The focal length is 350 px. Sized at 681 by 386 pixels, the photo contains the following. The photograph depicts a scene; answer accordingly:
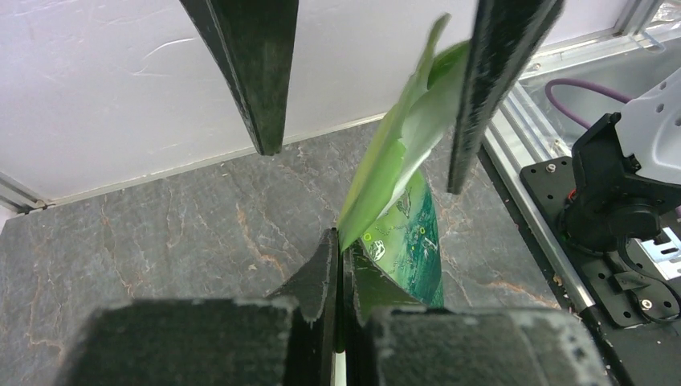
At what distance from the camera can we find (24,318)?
0.436 metres

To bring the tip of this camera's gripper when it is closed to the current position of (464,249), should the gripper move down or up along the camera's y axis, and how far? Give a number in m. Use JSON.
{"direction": "down", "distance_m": 0.046}

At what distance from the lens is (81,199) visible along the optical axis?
0.541 meters

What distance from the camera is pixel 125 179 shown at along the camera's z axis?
581mm

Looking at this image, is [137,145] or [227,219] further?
[137,145]

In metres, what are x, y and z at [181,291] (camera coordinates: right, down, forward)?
(-0.202, 0.120, 0.425)

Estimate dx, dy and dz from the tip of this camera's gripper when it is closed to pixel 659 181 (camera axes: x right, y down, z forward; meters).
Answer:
(0.237, -0.028, 0.109)

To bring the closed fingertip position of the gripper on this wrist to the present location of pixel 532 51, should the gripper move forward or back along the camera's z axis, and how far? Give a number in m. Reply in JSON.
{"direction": "back", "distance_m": 0.059}

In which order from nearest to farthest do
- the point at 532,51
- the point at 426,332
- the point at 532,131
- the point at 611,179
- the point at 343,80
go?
the point at 426,332, the point at 532,51, the point at 611,179, the point at 532,131, the point at 343,80

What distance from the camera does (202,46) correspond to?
0.434 metres

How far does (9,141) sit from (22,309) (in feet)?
0.766

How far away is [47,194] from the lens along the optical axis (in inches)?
22.59

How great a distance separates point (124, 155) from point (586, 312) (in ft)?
2.145

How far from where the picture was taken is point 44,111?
45.9cm

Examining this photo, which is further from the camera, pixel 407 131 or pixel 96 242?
pixel 96 242

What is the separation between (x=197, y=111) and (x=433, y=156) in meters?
0.348

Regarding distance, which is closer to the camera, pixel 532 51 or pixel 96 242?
pixel 532 51

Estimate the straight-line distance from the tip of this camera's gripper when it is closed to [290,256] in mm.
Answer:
293

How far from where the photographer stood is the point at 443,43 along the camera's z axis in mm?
515

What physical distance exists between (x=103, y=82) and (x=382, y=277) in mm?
506

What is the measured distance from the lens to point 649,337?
0.329 m

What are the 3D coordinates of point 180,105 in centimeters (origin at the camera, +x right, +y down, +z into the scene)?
(-23.8, -12.6, 49.5)

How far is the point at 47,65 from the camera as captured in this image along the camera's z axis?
16.32 inches

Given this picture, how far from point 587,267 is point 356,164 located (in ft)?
0.975

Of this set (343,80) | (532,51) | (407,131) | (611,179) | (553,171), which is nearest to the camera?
(532,51)

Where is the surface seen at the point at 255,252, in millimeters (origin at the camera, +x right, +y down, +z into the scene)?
(-114, 75, 438)

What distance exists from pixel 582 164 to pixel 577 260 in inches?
4.69
